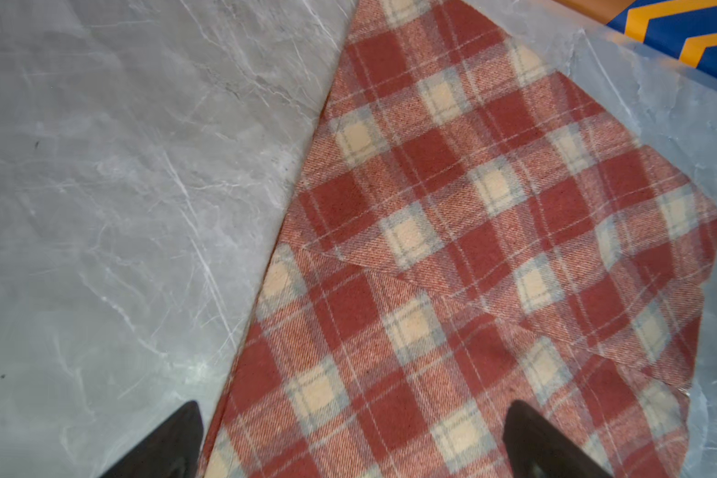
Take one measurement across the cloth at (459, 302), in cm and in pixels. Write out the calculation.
Actual size ≈ 41.7 cm
Edges: (278, 239), (688, 382)
Apparent size = √((688 − 278)² + (382 − 239)²) = 434 px
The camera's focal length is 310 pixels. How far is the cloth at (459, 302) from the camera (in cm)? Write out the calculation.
Depth = focal length × actual size ÷ apparent size = 310 × 41.7 ÷ 434 = 29.8 cm
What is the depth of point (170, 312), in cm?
23.7
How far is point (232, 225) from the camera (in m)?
0.25
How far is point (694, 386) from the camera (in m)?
0.33
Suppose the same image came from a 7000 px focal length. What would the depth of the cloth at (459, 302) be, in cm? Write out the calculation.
Depth = focal length × actual size ÷ apparent size = 7000 × 41.7 ÷ 434 = 672.6 cm
